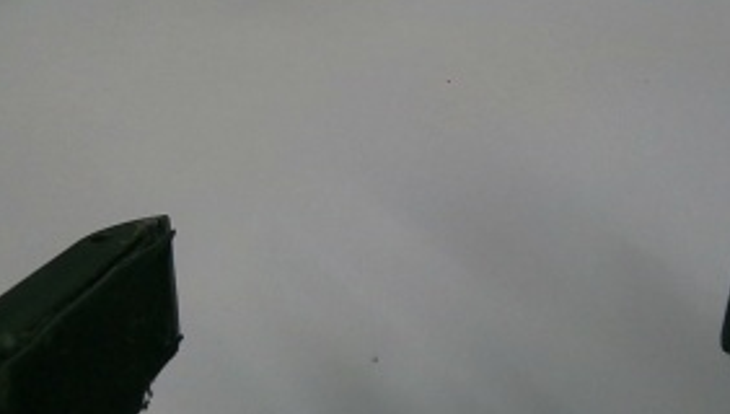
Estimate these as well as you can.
The z-distance from the camera to pixel (697, 185) is 0.16 m.
Given pixel (387, 371) and pixel (244, 63), the farther one from the lens is pixel (244, 63).
Out of pixel (604, 267) and pixel (231, 40), closest to the camera is pixel (604, 267).
The z-distance from the camera to pixel (669, 218) is 0.15 m.
The depth at pixel (405, 153) is 0.19 m.
Measured point to point, pixel (697, 185) and pixel (604, 267) are 0.04 m apart.
The segment joining pixel (405, 153) and pixel (669, 218) has a length of 0.08 m.
